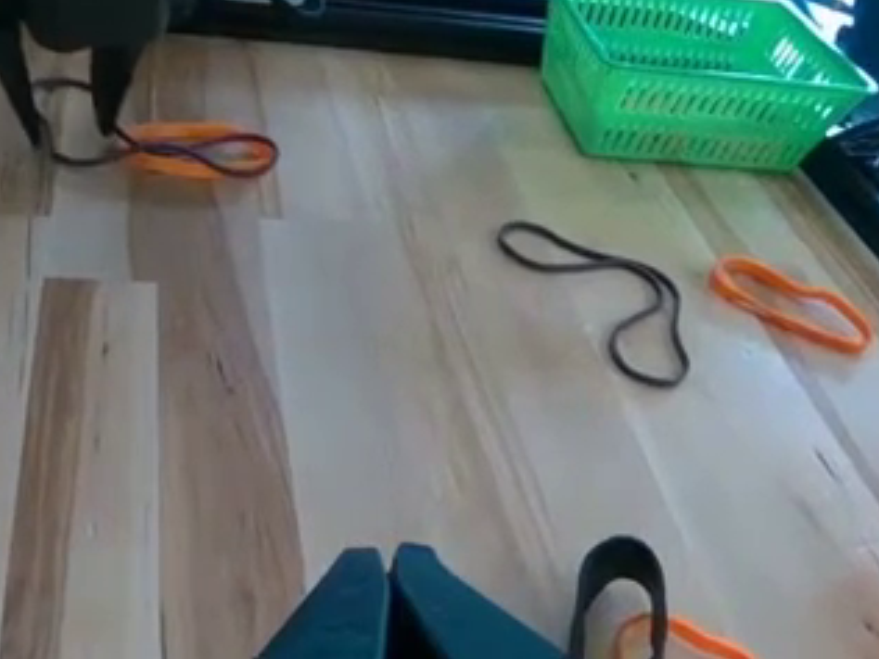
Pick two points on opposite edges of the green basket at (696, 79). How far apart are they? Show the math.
Physical size ~ 16.6 cm
Edges: (542, 60), (865, 97)
Apparent size = sqrt((865 - 542)**2 + (97 - 60)**2) = 325 px
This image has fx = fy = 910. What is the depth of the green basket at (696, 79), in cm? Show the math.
Depth = focal length * physical size / apparent size = 910 * 16.6 / 325 = 46.5 cm
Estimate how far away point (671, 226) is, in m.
0.446
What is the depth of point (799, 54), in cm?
50.5
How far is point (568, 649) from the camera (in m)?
0.273
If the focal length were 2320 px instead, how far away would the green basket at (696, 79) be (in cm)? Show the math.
Depth = focal length * physical size / apparent size = 2320 * 16.6 / 325 = 118.5 cm
